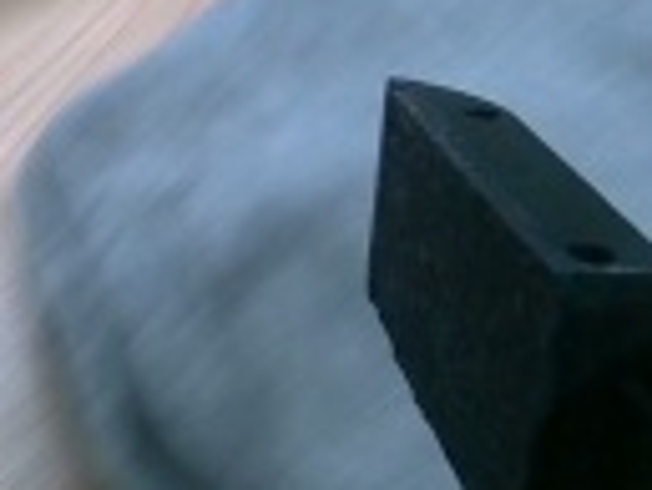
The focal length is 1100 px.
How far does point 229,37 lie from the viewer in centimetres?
15.9

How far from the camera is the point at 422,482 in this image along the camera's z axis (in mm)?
113

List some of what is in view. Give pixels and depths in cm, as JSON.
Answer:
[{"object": "sock", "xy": [573, 32], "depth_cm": 17.0}]

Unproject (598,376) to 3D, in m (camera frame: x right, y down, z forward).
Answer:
(0.017, 0.008, 0.078)

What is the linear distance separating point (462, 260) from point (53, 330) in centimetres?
6.0

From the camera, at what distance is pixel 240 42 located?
0.520 feet

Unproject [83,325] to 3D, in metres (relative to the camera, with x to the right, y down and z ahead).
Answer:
(-0.028, 0.009, 0.126)

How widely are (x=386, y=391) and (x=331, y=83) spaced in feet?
0.17

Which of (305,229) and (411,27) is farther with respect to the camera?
(411,27)

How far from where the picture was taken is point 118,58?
0.16 meters

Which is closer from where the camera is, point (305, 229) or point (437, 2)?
point (305, 229)

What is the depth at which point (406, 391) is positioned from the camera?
12.0cm

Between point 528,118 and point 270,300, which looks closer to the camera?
point 270,300

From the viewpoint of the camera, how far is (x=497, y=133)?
0.09 meters

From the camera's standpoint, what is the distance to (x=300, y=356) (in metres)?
0.12

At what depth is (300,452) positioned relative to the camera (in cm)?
11.1

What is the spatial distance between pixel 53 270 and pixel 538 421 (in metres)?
0.07
